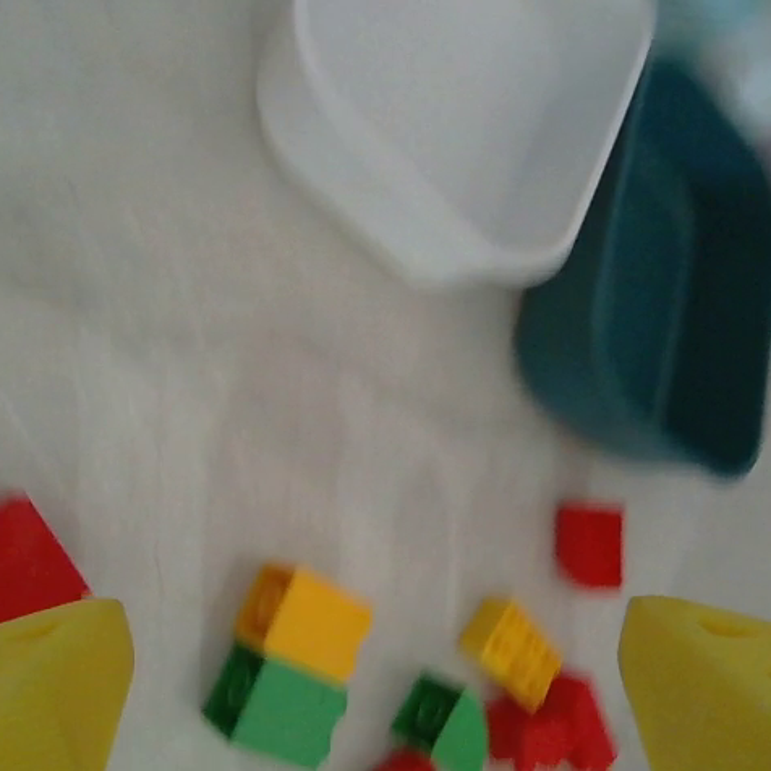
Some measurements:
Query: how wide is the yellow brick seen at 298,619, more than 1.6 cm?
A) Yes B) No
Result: A)
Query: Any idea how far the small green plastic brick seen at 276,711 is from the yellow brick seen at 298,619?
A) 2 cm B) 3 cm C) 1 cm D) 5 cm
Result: B)
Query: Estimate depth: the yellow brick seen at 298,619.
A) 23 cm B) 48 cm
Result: A)
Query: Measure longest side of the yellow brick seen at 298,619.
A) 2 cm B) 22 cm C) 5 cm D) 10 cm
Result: C)
